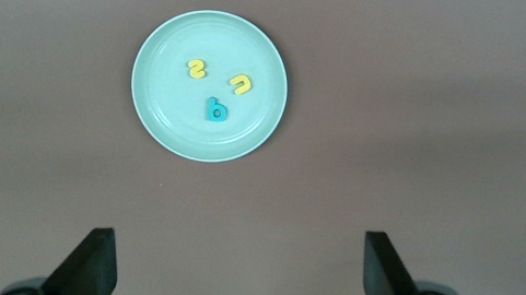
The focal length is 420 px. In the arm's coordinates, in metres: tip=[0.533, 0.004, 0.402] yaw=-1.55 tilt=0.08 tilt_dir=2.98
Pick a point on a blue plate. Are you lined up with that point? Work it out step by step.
Blue plate: at (209, 85)
Where the gripper would land: (264, 75)
Error right in the image ≈ -0.073 m
Error up in the image ≈ -0.013 m
Image right, in the arm's axes = (cos(yaw), sin(yaw)) = (cos(-1.55), sin(-1.55)) = (0.021, -1.000)
Image up, in the arm's axes = (-sin(yaw), cos(yaw)) = (1.000, 0.021)
Move = error right * image right + error up * image up = -0.073 * (0.021, -1.000) + (-0.013) * (1.000, 0.021) = (-0.015, 0.073) m
Goal = tip + move = (0.533, 0.004) + (-0.015, 0.073) = (0.518, 0.077) m
Distance to move = sqrt((-0.015)^2 + 0.073^2) = 0.075 m
Lined up (within 0.02 m)? 0.075 >= 0.02, so no
